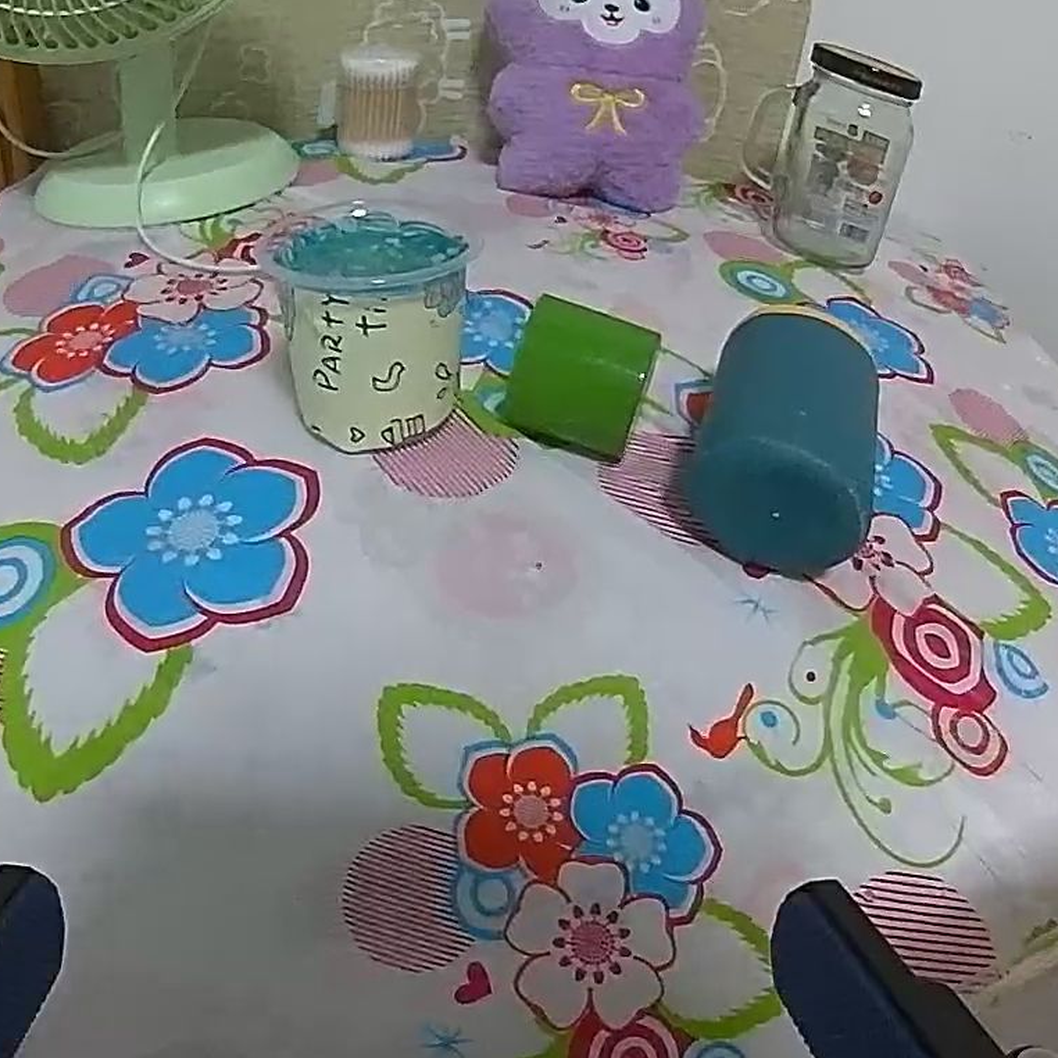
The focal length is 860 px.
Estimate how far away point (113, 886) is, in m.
0.194
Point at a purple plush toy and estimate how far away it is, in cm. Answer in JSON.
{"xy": [592, 9], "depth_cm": 40.9}
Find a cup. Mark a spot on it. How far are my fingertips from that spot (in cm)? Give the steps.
Where the fingertips would meet: at (410, 853), depth ~ 13.1 cm
Cup: at (383, 315), depth ~ 25.7 cm
Forward = object depth - fingertip depth = 25.7 - 13.1 = 12.6 cm
Right of the fingertips ~ -0.9 cm
Down from the fingertips ~ -13.4 cm
Distance = sqrt(forward**2 + right**2 + down**2) = sqrt(12.6**2 + (-0.9)**2 + (-13.4)**2) = 18.4 cm
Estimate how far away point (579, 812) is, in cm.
21.4
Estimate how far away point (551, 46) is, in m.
0.427
